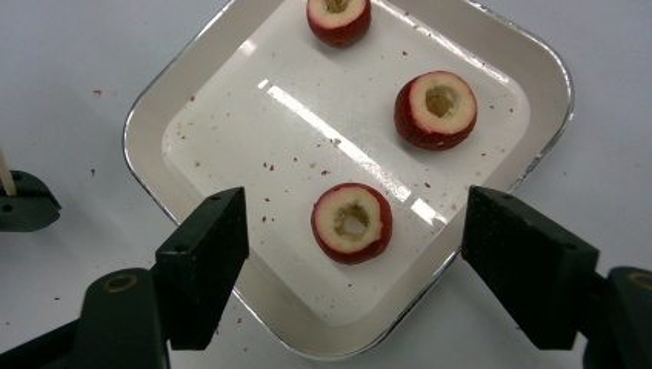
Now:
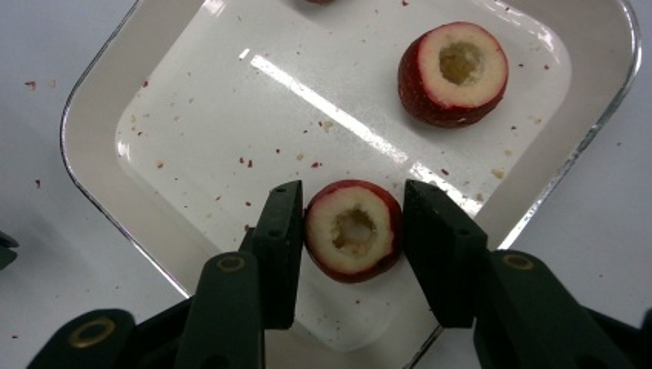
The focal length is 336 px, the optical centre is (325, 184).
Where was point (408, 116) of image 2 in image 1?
[401, 139]
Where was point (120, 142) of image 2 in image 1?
[166, 143]
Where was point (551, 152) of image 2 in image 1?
[508, 174]
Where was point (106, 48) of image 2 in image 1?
[168, 68]
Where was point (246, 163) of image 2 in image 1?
[269, 167]
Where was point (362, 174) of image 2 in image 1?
[361, 181]
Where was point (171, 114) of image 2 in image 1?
[211, 124]
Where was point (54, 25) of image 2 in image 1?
[123, 47]
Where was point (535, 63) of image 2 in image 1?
[503, 106]
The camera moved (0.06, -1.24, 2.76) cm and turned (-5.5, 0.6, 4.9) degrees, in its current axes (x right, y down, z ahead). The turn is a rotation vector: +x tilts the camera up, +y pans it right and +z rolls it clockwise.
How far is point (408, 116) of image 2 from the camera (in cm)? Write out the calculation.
In image 1: (401, 139)
Lens distortion: small
Without the rotation = (401, 139) rotated by (5.5, -0.6, -4.9) degrees = (393, 99)
Parallax in y = 99 - 116 = -17 px
Pixels from centre = 99 - 184 = -85 px
Depth = (focal length * move down - pixels from centre * move ahead) / parallax = (336 * (-1.24) - (-85) * 2.76) / (-17) = (-416.64 - (-234.6)) / (-17) = -182.04 / (-17) = 10.7 cm
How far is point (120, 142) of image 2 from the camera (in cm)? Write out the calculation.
In image 1: (166, 143)
Lens distortion: small
Without the rotation = (166, 143) rotated by (5.5, -0.6, -4.9) degrees = (155, 124)
Parallax in x = 155 - 120 = 35 px
Pixels from centre = 155 - 325 = -170 px
Depth = (focal length * move right - pixels from centre * move ahead) / parallax = (336 * 0.06 - (-170) * 2.76) / 35 = (20.16 - (-469.2)) / 35 = 489.36 / 35 = 14.0 cm
